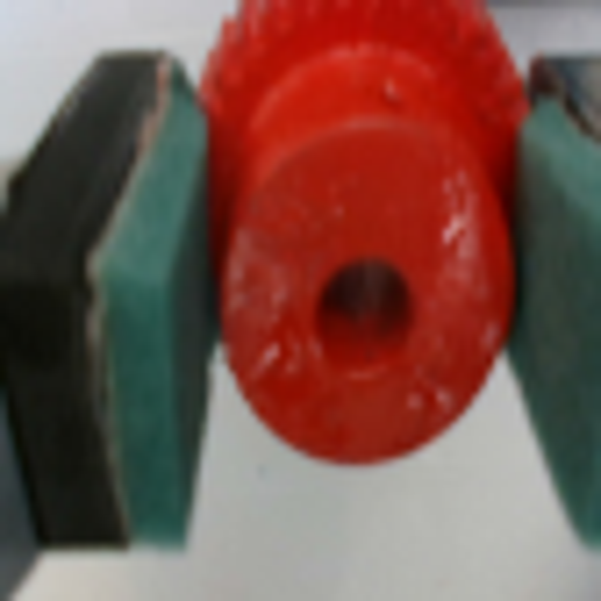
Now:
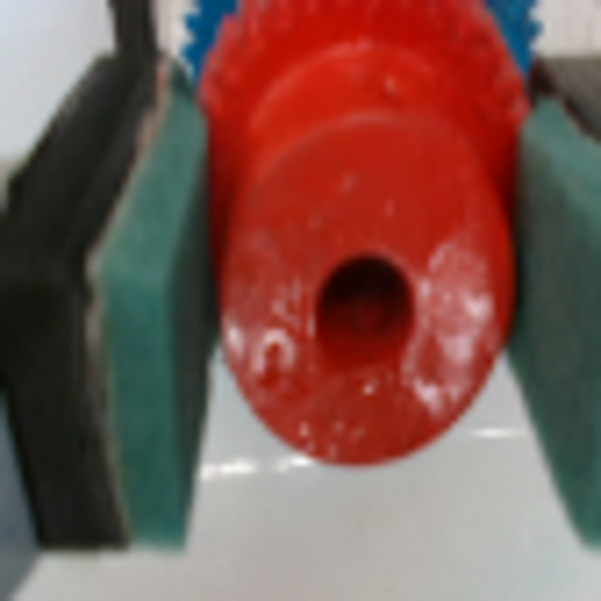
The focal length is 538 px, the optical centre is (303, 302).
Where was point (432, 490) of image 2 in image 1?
[459, 507]
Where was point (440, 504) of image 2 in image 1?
[466, 519]
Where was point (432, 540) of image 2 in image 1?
[459, 552]
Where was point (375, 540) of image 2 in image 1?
[406, 556]
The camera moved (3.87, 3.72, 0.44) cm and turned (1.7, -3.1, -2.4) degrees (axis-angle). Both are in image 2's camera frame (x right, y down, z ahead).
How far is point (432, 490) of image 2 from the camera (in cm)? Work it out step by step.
Same point in image 1: (459, 507)
Lens distortion: too large to triangulate
Depth by eye ≈ 36.2 cm
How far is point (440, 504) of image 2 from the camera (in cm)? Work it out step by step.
Same point in image 1: (466, 519)
Lens distortion: too large to triangulate
Depth by eye ≈ 36.5 cm
